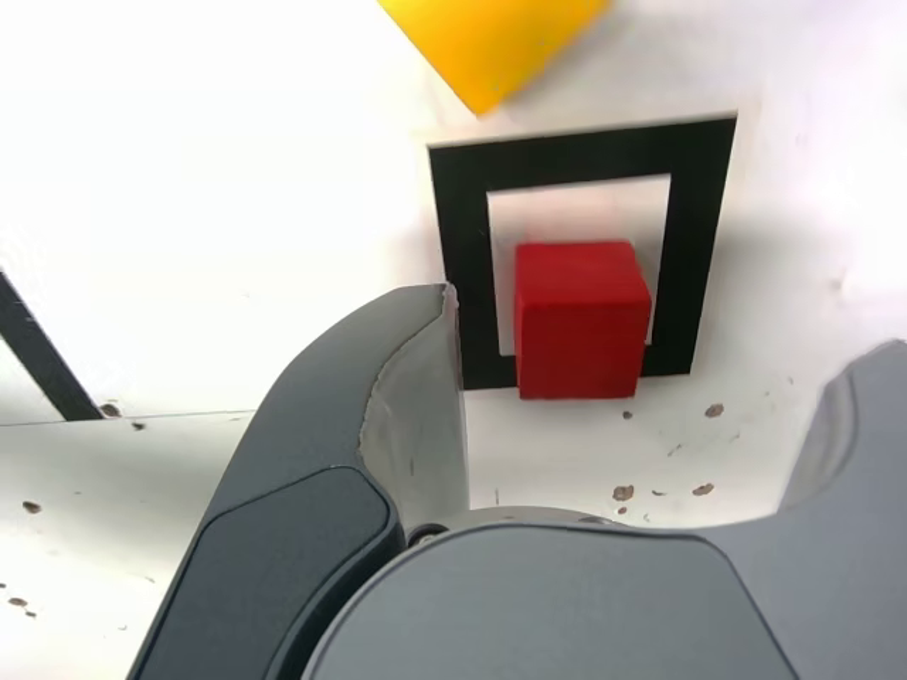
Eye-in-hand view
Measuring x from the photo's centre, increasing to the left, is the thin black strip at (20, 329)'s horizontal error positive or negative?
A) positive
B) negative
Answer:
A
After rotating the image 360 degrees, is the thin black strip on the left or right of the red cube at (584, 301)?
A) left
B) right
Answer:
A
